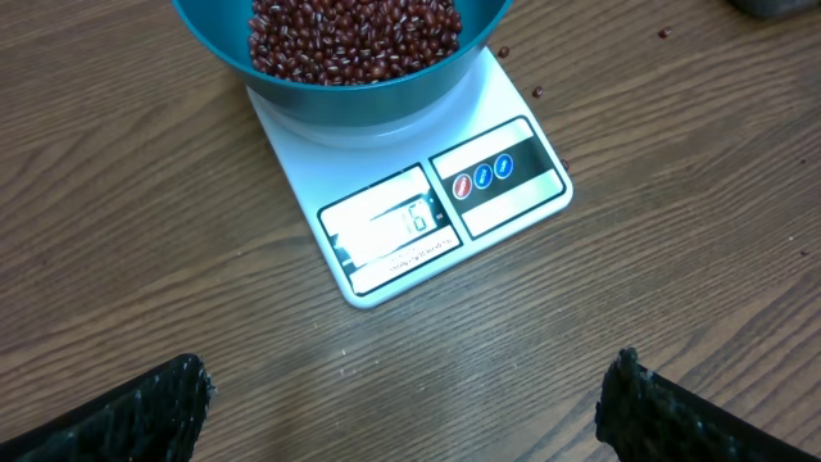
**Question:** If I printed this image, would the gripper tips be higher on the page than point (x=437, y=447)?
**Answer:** Yes.

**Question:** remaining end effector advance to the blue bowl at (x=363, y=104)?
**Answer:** The along-axis distance from the fingertips to the blue bowl works out to 4.7 in.

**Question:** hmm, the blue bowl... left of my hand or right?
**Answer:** The blue bowl lies to the gripper's left.

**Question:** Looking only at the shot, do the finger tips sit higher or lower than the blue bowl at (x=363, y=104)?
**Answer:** The finger tips are lower in the shot.

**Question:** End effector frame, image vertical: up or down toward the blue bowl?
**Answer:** In the camera picture, the vertical way to aim at the blue bowl is up.

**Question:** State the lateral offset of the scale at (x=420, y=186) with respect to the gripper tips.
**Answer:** In the left-right direction, the scale is displaced from the claw by 0.2 in to the right.

